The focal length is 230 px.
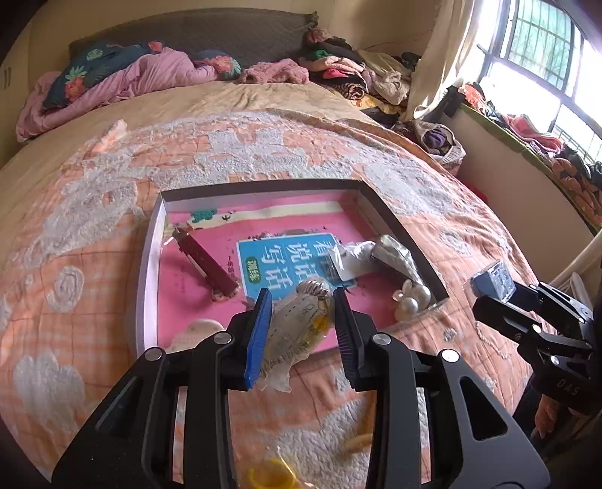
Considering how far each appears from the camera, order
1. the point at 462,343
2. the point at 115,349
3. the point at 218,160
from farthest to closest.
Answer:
1. the point at 218,160
2. the point at 462,343
3. the point at 115,349

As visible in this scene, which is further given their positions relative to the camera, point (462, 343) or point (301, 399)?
point (462, 343)

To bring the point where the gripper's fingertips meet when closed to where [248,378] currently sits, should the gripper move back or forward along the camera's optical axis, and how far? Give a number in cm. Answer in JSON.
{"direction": "back", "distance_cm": 6.5}

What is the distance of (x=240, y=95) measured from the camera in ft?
2.738

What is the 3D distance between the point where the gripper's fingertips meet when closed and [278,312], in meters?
0.014

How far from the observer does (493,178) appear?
3.828 ft

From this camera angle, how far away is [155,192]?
302mm

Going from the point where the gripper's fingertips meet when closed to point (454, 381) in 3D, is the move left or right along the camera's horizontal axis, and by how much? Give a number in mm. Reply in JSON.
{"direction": "right", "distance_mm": 47}

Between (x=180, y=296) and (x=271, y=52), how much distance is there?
1.954 metres

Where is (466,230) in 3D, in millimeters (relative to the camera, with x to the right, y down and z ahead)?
(329, -19, 375)

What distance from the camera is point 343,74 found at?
1258 mm

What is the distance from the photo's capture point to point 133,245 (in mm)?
229

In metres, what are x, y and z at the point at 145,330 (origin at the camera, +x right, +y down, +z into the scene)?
(-0.130, 0.076, 0.152)

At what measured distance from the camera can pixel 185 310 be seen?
0.649 ft

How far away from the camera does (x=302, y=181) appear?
0.325m

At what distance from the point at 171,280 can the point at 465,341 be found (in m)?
0.352

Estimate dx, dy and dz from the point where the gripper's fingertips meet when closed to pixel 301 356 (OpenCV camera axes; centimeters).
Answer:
(0.1, 2.9, -1.5)

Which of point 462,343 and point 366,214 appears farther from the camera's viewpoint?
point 366,214

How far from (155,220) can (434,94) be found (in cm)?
183.4

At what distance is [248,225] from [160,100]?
936 millimetres

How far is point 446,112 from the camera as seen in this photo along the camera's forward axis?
1420mm

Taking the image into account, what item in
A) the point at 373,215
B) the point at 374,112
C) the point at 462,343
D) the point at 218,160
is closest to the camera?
the point at 462,343

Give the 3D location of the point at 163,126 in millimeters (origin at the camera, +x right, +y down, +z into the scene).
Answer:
(-380, -314, 505)

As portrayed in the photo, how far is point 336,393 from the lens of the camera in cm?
17.0

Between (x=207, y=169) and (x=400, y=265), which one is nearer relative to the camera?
(x=400, y=265)

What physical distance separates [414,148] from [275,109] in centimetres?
44.4

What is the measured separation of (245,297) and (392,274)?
0.566 ft
